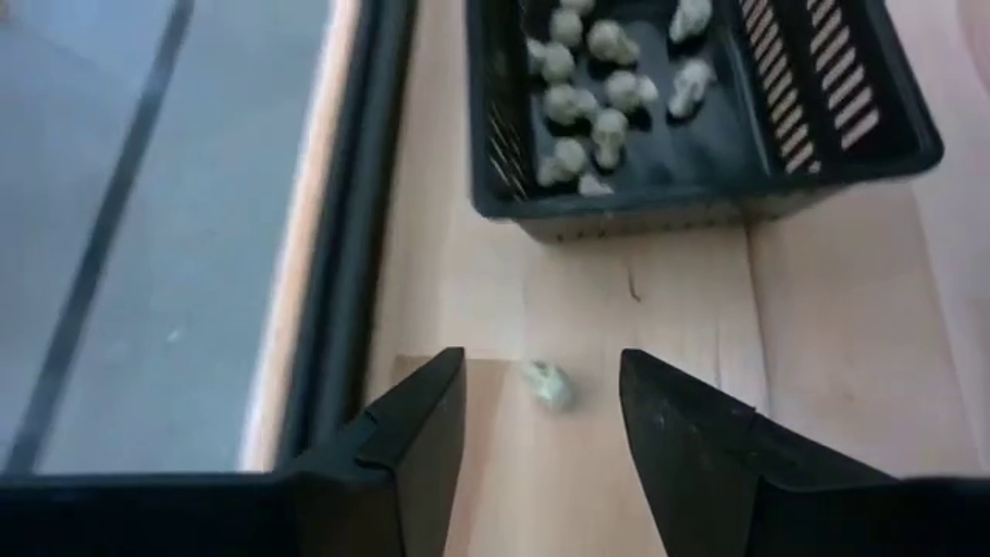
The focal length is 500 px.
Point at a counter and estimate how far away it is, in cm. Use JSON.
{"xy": [836, 325], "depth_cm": 15.8}
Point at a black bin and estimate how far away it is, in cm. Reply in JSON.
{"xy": [867, 147], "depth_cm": 13.3}
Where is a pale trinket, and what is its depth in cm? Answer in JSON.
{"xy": [545, 384], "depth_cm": 15.9}
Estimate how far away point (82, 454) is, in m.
1.082
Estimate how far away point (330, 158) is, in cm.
18.6
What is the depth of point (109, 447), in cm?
107.8
